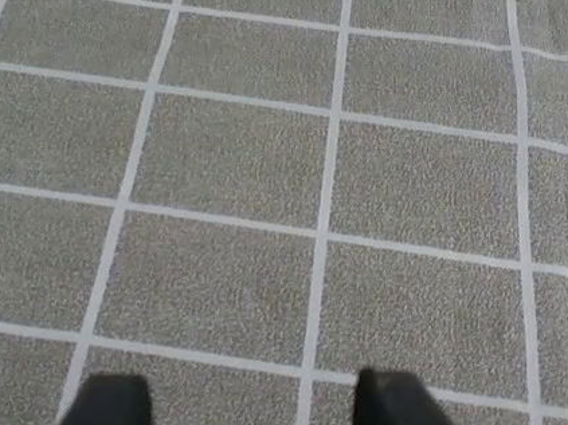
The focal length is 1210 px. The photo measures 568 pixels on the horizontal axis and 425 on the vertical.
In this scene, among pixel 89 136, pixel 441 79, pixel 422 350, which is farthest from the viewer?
pixel 441 79

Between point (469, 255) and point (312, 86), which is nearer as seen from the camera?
point (469, 255)

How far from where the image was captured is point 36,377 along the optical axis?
25.0 centimetres

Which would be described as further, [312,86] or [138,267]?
[312,86]

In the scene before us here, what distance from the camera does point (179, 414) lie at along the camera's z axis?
24.9 cm

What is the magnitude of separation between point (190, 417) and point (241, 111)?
0.306 ft

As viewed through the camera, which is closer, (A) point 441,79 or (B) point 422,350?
(B) point 422,350

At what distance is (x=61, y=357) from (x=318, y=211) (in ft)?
0.241

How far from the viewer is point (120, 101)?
0.310 metres

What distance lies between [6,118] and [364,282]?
99 millimetres

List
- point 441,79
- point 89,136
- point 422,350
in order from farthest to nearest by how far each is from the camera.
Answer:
point 441,79, point 89,136, point 422,350

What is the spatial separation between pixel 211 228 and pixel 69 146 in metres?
0.043

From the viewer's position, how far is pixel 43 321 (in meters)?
0.260

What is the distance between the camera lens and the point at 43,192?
28.5 centimetres

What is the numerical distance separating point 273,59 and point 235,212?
5.8cm

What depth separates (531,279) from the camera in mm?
285

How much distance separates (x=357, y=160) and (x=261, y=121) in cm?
2.7

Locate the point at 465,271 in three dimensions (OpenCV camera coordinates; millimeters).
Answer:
(42, 13, 285)

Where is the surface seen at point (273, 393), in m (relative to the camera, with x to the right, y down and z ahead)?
(-0.002, 0.038, 0.255)

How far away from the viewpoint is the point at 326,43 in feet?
1.097

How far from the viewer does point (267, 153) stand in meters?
0.302

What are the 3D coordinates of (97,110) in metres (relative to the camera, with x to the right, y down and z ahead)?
(-0.048, -0.026, 0.306)

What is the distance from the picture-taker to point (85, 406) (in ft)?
0.339
